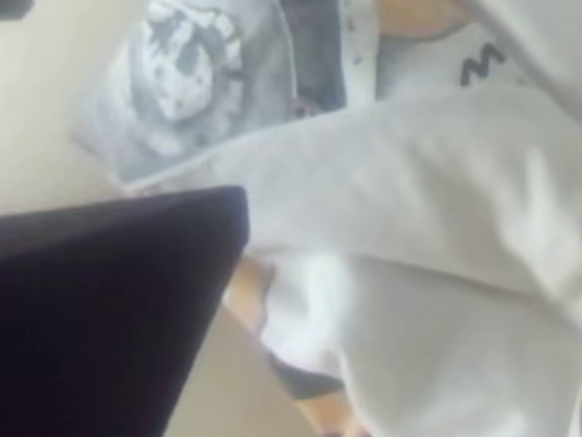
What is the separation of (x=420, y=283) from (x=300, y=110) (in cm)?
6.9

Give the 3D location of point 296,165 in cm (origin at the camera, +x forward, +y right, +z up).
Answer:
(21.1, 0.2, 1.6)

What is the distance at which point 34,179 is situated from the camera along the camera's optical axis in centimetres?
34.4

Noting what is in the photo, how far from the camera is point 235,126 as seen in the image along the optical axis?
9.29 inches

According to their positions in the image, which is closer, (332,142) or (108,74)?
(332,142)

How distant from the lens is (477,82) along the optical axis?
19.8cm

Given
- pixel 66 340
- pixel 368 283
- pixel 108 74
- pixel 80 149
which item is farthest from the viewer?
pixel 80 149

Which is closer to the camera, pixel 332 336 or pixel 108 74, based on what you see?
pixel 332 336

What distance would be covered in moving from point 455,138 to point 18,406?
0.156 metres

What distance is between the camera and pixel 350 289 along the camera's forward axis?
8.05 inches

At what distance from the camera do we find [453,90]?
0.197 meters

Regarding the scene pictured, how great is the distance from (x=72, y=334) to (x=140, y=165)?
192 millimetres

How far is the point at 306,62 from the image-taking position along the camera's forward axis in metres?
0.221

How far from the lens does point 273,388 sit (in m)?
0.282

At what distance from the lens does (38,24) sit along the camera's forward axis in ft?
1.193

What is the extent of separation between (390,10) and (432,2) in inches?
0.55

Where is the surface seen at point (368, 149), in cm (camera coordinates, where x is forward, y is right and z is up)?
(20.1, 2.3, 2.0)

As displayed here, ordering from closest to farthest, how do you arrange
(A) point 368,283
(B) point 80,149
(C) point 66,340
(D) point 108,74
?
1. (C) point 66,340
2. (A) point 368,283
3. (D) point 108,74
4. (B) point 80,149

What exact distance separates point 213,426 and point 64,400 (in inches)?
8.97

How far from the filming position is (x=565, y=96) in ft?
0.631

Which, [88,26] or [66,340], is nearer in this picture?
[66,340]

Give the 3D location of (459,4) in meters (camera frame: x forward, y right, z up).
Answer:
(0.208, 0.054, 0.069)

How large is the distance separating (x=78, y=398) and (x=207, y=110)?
0.579 ft
